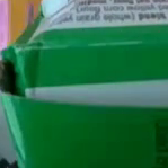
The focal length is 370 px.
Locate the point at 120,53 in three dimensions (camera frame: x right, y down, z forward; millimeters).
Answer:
(5, -4, 50)

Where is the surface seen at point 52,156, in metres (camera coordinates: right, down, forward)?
(-0.005, 0.011, 0.054)

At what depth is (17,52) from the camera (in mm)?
52

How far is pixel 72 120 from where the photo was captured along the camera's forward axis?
51 millimetres

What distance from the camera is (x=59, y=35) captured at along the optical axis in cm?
5.4

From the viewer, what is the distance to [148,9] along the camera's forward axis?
62 millimetres

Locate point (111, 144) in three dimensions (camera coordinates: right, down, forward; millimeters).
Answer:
(4, 9, 52)

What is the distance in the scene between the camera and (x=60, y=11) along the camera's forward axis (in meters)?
0.07

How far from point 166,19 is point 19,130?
28mm

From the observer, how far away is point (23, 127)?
0.05 meters

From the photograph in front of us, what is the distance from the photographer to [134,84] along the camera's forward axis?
51 millimetres

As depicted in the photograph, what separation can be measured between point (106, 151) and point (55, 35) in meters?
0.02

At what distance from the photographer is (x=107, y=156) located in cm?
5.3

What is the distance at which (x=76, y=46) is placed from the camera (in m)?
0.05
